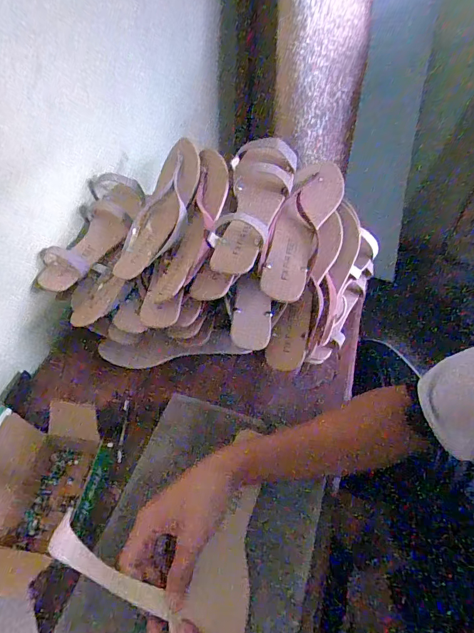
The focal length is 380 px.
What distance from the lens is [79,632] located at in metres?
0.351

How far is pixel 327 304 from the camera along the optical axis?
52.3 centimetres

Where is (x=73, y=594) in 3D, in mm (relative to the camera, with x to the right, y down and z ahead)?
(-161, 273, 371)

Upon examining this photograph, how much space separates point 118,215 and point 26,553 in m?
0.426

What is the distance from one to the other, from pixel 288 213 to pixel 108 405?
1.179 feet

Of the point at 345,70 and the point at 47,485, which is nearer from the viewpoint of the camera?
the point at 345,70

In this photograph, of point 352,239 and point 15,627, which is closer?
point 15,627

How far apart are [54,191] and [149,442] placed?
37.7cm

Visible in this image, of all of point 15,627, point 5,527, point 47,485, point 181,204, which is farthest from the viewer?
point 181,204

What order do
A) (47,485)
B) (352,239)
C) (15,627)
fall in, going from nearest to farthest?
(15,627)
(47,485)
(352,239)

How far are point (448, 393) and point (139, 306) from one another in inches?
14.58

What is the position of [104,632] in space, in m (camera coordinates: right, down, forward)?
(-0.124, 0.296, 0.354)

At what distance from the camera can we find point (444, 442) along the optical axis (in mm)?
381

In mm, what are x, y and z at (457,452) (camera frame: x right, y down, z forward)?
(215, 133, 370)

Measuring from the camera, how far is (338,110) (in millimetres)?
445

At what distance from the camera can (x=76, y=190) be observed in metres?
0.574

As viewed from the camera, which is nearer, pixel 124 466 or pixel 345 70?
pixel 345 70

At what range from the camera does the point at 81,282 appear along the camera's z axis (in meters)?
0.528

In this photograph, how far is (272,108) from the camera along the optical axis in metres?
0.462

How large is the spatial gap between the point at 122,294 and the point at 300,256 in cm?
24.2

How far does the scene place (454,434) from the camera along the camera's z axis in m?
0.372

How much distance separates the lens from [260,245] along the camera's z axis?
0.458 metres

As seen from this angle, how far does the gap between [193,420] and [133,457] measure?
0.277 feet
